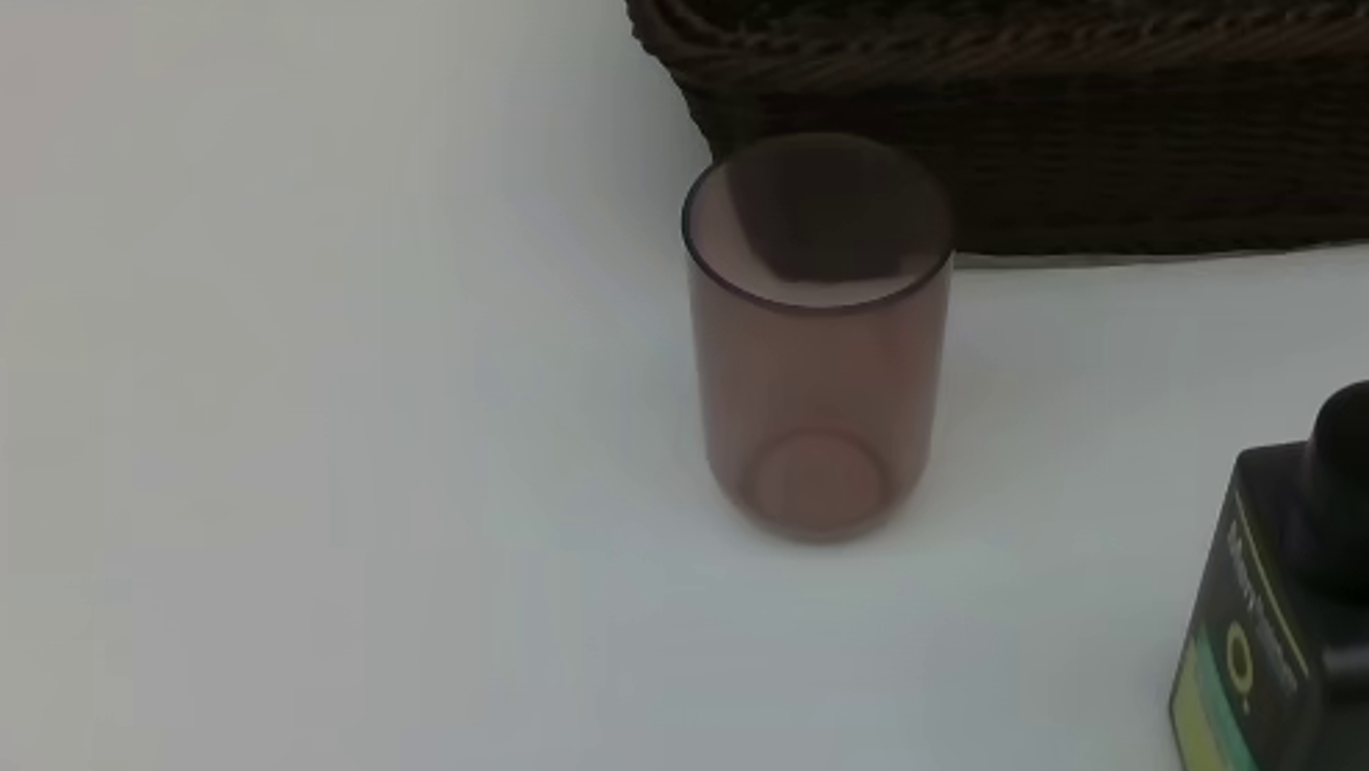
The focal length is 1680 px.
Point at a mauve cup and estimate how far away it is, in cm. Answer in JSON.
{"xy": [816, 234], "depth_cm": 43.8}
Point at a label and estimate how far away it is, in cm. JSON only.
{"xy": [1240, 683], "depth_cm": 37.6}
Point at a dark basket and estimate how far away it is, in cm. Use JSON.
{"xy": [1140, 45], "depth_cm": 46.3}
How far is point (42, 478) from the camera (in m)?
0.477
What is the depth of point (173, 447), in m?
0.486
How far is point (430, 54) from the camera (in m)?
0.608
